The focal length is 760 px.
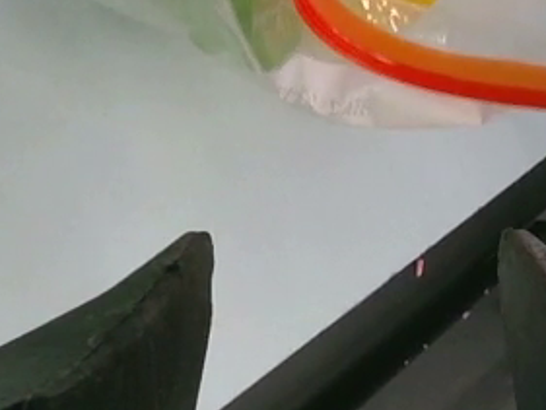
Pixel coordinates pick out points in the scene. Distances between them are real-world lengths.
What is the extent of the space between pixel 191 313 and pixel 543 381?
0.060m

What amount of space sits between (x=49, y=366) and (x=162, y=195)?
20.5 centimetres

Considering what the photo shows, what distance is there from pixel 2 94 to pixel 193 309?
0.150 meters

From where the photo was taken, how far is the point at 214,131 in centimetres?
30.2

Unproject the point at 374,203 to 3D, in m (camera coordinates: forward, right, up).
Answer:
(0.357, 0.049, 0.002)

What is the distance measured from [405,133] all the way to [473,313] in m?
0.109

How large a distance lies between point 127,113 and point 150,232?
4.5 cm

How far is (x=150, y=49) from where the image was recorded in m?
0.283

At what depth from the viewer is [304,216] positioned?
0.332m

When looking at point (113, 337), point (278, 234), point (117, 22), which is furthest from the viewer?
point (278, 234)

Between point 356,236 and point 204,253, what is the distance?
0.212 metres

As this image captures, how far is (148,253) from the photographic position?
287 millimetres

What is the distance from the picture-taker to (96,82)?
0.892ft

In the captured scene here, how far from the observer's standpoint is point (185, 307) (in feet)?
0.427

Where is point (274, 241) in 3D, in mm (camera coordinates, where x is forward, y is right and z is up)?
(322, 1, -15)

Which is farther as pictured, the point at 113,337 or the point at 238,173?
the point at 238,173

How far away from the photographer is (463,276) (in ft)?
1.343

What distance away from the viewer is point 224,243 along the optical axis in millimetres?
307

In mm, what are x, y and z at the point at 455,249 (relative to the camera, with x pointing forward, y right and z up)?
(402, 100, -23)

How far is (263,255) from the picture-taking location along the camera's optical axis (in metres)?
0.319

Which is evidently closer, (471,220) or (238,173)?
(238,173)

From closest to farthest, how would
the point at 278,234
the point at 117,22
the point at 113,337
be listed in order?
the point at 113,337
the point at 117,22
the point at 278,234

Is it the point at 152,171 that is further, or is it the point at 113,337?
the point at 152,171
